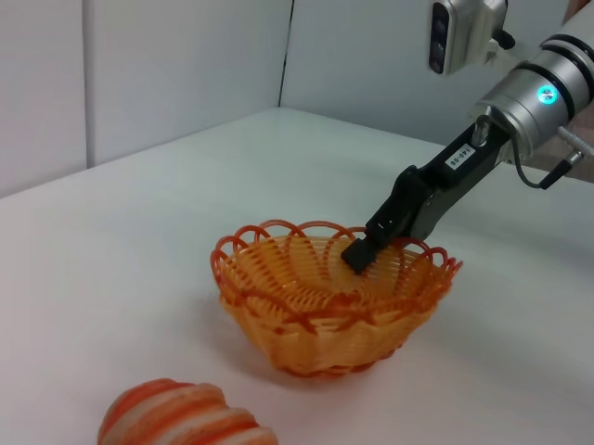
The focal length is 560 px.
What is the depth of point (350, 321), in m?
0.27
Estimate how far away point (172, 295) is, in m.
0.36
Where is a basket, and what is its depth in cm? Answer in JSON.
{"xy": [322, 320], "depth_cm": 27.4}
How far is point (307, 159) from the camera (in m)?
0.66
